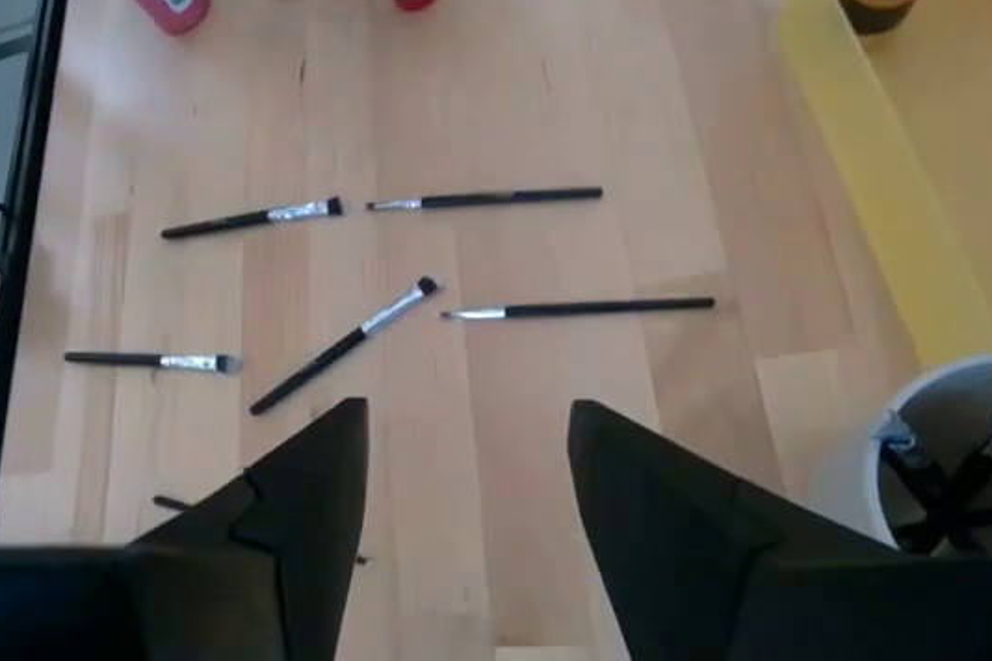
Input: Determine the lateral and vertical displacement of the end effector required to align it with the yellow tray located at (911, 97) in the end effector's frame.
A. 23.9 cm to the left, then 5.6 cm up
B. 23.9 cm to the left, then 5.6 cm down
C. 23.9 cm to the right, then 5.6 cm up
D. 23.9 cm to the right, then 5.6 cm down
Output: C
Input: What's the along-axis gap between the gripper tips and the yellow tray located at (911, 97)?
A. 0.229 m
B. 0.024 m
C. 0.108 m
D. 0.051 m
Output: A
